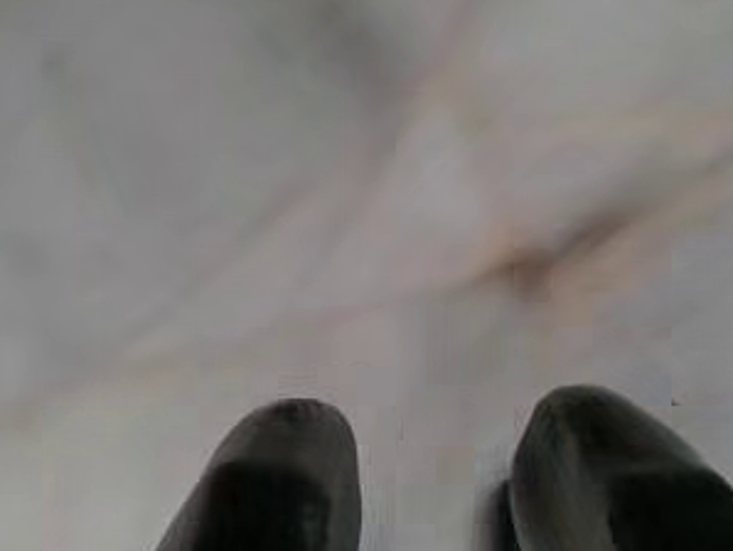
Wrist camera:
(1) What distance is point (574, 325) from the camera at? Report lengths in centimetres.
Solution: 65.2 cm
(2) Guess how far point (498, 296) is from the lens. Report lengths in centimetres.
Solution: 66.2 cm
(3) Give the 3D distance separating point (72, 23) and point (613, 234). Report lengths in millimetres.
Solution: 435 mm
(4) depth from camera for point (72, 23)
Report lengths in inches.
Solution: 30.8 in
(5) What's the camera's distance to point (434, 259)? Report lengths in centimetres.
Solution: 67.5 cm
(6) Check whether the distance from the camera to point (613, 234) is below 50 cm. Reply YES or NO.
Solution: NO
